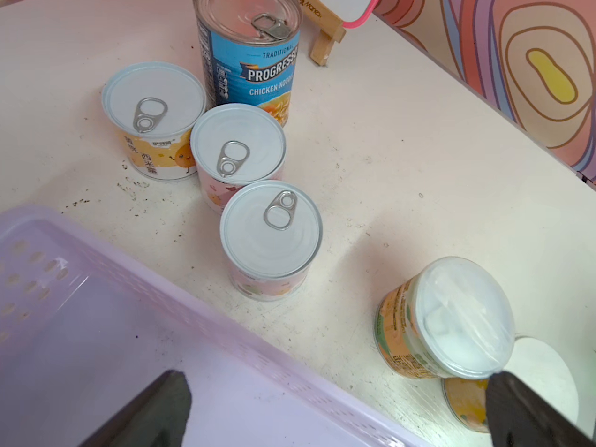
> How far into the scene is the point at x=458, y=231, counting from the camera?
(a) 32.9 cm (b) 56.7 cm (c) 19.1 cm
(a) 32.9 cm
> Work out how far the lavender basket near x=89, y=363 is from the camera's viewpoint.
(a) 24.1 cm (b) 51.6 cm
(a) 24.1 cm
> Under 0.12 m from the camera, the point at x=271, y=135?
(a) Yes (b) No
(b) No
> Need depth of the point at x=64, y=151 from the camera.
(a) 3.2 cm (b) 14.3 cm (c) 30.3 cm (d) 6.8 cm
(c) 30.3 cm
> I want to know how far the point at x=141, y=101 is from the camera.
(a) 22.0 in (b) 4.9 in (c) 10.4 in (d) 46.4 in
(c) 10.4 in
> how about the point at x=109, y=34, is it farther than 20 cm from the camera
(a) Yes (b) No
(a) Yes
